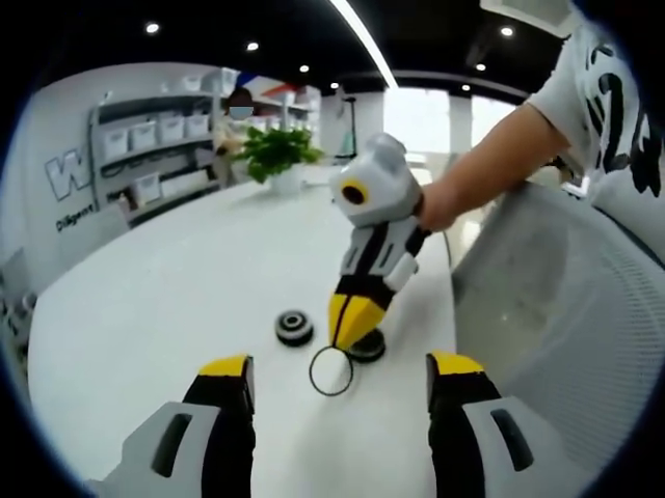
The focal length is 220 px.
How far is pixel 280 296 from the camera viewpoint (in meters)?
0.300

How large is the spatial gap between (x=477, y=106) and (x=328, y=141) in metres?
3.626

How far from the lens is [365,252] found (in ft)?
0.710

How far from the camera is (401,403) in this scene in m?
0.157

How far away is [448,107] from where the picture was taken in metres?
3.699

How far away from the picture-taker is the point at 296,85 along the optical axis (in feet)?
11.551

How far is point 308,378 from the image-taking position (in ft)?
0.609

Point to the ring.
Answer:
(329,370)

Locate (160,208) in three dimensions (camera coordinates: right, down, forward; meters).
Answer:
(-2.015, -0.532, 1.870)

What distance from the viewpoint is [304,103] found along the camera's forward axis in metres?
3.766

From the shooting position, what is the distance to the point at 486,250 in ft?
0.933

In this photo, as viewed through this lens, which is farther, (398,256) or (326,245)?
(326,245)

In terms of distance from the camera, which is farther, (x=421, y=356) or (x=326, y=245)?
(x=326, y=245)

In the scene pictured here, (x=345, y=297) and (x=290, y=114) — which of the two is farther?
(x=290, y=114)

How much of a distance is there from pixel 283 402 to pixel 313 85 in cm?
543.0

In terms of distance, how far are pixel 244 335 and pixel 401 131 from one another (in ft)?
17.092

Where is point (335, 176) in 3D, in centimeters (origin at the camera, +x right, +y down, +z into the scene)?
(-0.3, -7.4, 20.0)

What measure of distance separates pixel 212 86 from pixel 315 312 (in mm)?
2896
